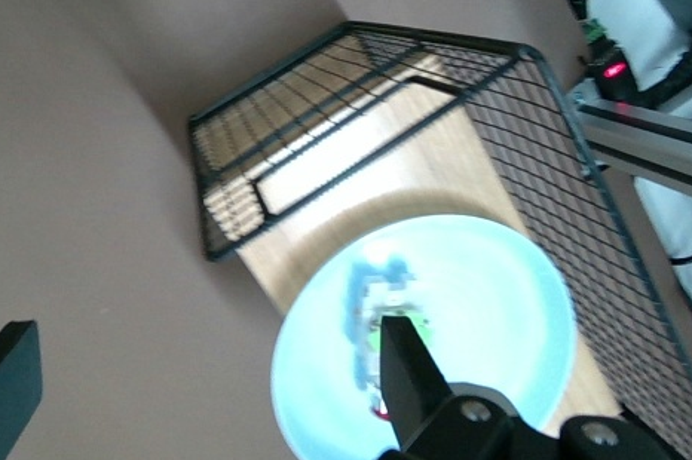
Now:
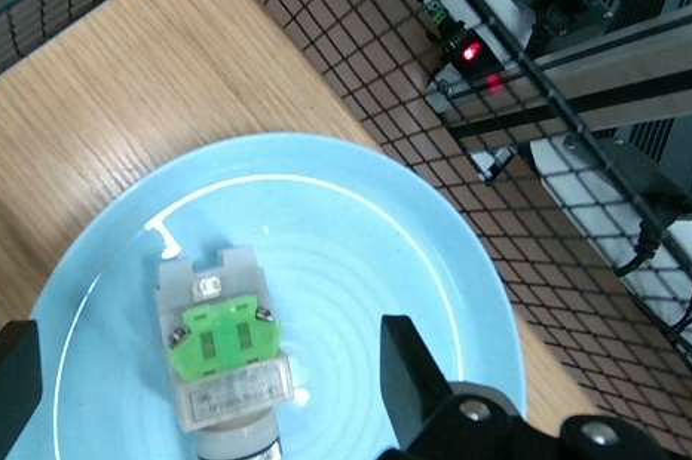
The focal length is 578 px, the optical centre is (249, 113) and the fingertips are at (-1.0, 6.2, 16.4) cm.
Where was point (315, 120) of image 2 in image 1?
[479, 191]
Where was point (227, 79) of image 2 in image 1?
[428, 160]
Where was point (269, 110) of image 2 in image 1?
[450, 182]
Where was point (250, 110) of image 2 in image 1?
[437, 181]
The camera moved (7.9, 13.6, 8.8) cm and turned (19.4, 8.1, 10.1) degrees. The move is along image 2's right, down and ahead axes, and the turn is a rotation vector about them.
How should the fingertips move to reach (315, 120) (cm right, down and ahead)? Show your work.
Same point in image 1: (479, 191)
Lens distortion: small
With the camera's turn undone = (479, 191) rotated by (-19.4, -8.1, -10.1) degrees = (434, 359)
Disparity in y = 359 - 120 = 239 px
Pixels from centre = 359 - 113 = 246 px
Depth = (focal length * move down - pixels from centre * move ahead) / disparity = (578 * 13.6 - 246 * 8.8) / 239 = (7860.8 - 2164.8) / 239 = 5696 / 239 = 23.8 cm
Right of the camera = (x - centre x) * depth / focal length = (315 - 249) * 23.8 / 578 = 2.7 cm
Down from the camera = (y - centre y) * depth / focal length = (120 - 113) * 23.8 / 578 = 0.3 cm
Offset = (right, down, depth) - fingertips = (2.7, 0.3, 23.8) - (-1.0, 6.2, 16.4) = (3.7, -5.9, 7.4) cm
Between the fingers? no
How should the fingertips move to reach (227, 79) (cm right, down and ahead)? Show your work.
Same point in image 1: (428, 160)
Lens distortion: small
With the camera's turn undone = (428, 160) rotated by (-19.4, -8.1, -10.1) degrees = (375, 337)
Disparity in y = 337 - 79 = 258 px
Pixels from centre = 337 - 113 = 224 px
Depth = (focal length * move down - pixels from centre * move ahead) / disparity = (578 * 13.6 - 224 * 8.8) / 258 = (7860.8 - 1971.2) / 258 = 5889.6 / 258 = 22.8 cm
Right of the camera = (x - centre x) * depth / focal length = (227 - 249) * 22.8 / 578 = -0.9 cm
Down from the camera = (y - centre y) * depth / focal length = (79 - 113) * 22.8 / 578 = -1.3 cm
Offset = (right, down, depth) - fingertips = (-0.9, -1.3, 22.8) - (-1.0, 6.2, 16.4) = (0.1, -7.5, 6.4) cm
Between the fingers? no
